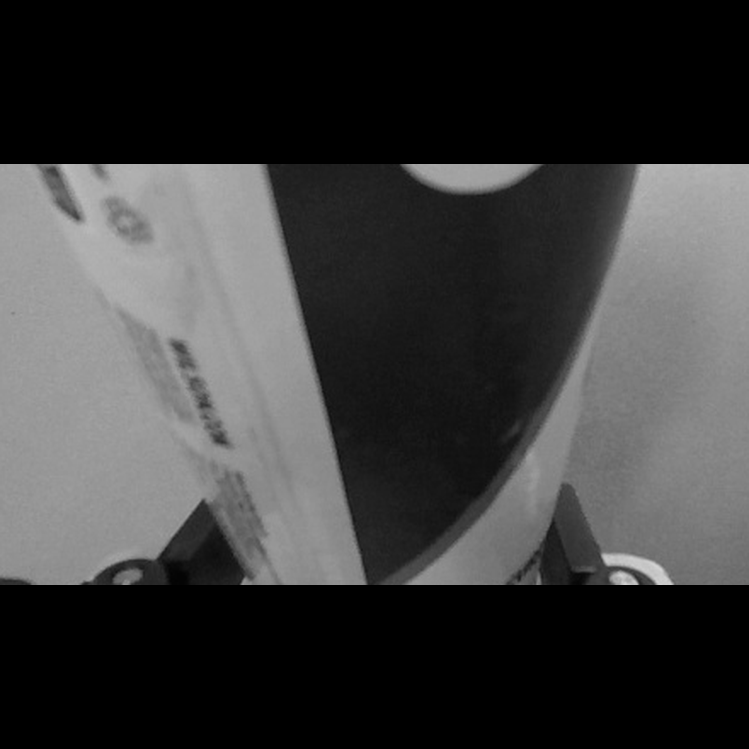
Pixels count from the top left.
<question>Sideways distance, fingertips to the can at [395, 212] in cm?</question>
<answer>right by 0.7 cm</answer>
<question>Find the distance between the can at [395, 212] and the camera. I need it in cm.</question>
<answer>approximately 5.6 cm</answer>
